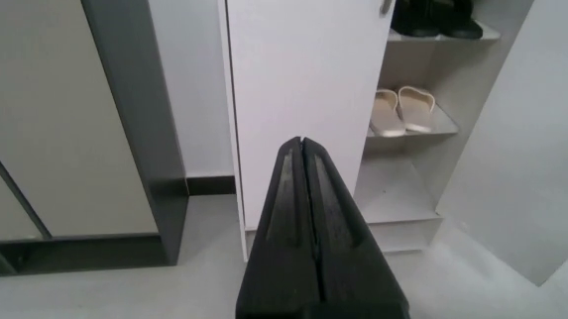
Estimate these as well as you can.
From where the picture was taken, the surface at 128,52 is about 49 centimetres away.
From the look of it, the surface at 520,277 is 72 centimetres from the camera.
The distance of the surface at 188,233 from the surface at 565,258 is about 72 centimetres.
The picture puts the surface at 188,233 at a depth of 78 centimetres.
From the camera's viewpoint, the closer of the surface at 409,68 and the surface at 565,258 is the surface at 565,258.
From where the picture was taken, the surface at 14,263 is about 66 centimetres away.
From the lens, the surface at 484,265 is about 74 centimetres away.
